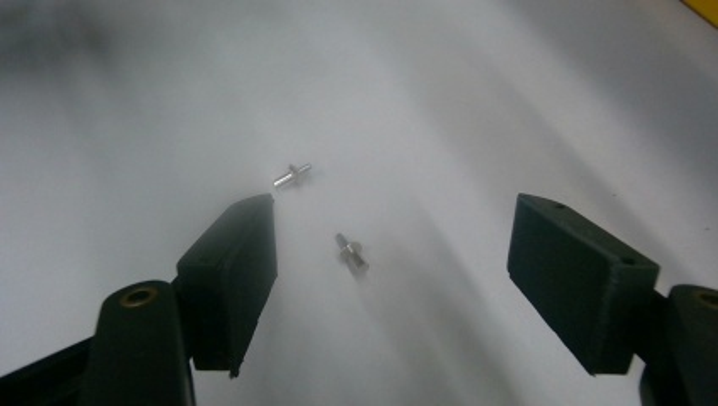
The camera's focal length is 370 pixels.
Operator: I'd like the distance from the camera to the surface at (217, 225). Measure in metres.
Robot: 0.082 metres
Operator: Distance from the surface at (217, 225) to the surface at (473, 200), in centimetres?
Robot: 10.1 centimetres
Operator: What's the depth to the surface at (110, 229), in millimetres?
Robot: 153 millimetres
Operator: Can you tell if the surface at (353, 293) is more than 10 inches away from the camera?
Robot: no
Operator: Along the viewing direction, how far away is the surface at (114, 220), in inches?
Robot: 6.1 inches
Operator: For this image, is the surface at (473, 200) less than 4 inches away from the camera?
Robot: no
